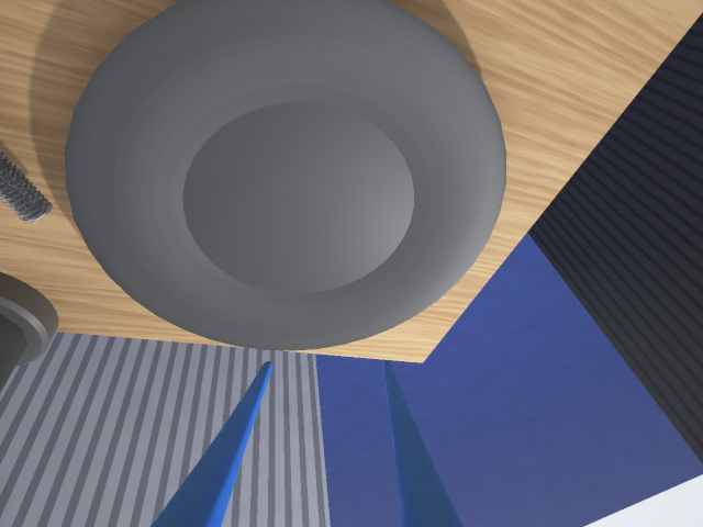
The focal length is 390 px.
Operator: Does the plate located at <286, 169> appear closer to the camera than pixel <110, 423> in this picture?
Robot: Yes.
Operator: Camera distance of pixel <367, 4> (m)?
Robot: 0.161 meters.
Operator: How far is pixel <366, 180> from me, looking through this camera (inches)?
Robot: 9.3 inches.
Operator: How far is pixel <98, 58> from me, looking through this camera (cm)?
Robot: 17.6 centimeters.
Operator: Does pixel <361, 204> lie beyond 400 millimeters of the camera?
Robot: No.
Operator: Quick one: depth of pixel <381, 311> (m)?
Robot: 0.306 meters.
